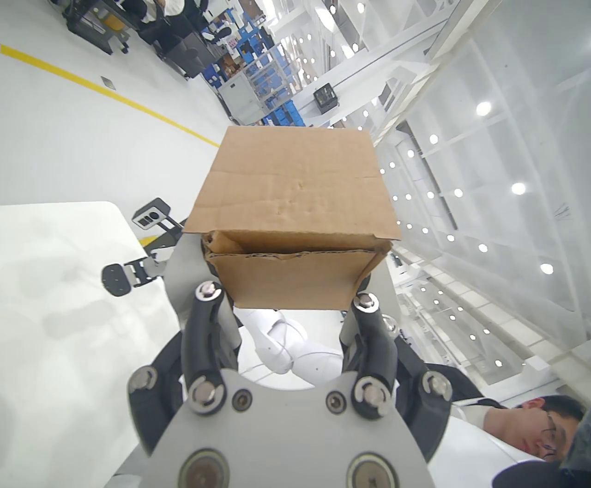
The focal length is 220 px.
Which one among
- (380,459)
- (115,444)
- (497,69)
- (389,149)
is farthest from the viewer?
(389,149)

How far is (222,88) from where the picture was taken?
5485mm

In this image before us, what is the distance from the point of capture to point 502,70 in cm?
482.6

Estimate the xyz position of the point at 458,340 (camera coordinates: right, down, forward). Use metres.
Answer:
(5.955, 3.266, 7.426)

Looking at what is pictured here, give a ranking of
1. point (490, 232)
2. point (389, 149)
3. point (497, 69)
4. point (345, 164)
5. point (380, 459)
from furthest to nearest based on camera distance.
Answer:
point (389, 149) > point (490, 232) > point (497, 69) > point (345, 164) > point (380, 459)

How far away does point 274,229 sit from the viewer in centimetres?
8.1

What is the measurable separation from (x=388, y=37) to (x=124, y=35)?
288.61 inches

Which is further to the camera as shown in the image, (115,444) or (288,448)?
(115,444)

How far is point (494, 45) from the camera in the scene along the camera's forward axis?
4678 mm

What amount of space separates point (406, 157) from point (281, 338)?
9157mm

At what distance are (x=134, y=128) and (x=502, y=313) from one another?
10396 mm

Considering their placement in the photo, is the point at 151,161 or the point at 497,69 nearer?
the point at 151,161

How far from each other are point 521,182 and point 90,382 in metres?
8.500

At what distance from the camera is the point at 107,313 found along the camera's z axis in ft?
1.732

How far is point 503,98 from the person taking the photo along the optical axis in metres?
5.097

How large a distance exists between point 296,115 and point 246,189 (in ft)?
26.926

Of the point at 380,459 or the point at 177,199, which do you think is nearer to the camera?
the point at 380,459

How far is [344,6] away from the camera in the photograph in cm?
596.4

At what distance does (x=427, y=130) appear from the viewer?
7.349 metres

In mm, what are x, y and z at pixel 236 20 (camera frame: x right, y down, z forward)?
(-934, -4058, 3686)

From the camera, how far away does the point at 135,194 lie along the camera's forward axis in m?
1.704

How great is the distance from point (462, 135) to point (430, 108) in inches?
58.70

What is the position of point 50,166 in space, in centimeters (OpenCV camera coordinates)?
(-138.8, -46.9, 118.1)
